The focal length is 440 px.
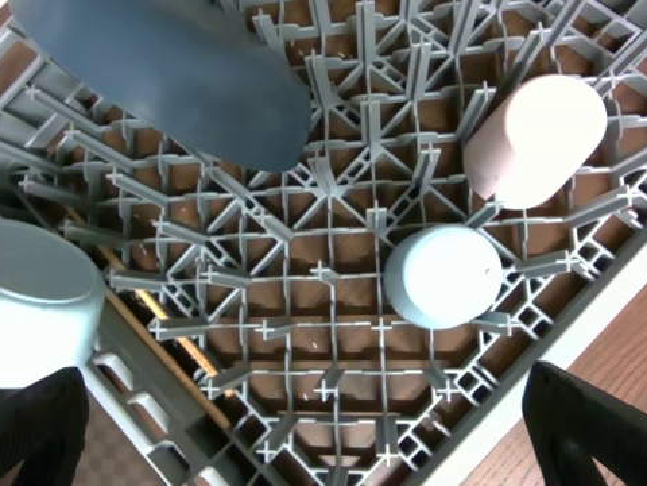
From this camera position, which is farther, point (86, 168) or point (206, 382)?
point (86, 168)

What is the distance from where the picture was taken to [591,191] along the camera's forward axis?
35.2cm

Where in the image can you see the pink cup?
(535,141)

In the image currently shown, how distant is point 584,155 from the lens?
0.262m

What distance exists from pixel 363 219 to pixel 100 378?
22.7 cm

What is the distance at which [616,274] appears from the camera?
0.324 metres

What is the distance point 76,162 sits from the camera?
0.413m

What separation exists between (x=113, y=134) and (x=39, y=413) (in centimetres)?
38.6

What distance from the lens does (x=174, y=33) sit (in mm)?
215

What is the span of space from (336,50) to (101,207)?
0.846ft

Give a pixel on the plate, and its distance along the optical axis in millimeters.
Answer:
(173, 81), 216 millimeters

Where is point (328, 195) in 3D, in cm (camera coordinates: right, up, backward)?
(0.4, 4.0, -36.4)

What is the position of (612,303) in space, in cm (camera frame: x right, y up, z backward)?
(20.7, -4.3, -32.2)

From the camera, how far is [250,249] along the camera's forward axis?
377 millimetres

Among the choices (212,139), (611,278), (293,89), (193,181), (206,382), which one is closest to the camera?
(212,139)

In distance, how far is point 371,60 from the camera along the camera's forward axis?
0.376 meters

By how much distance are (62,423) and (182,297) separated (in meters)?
0.300

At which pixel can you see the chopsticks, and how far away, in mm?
[159, 351], 362 mm

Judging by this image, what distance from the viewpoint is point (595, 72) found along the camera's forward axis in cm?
36.8

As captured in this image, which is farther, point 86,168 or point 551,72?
point 86,168
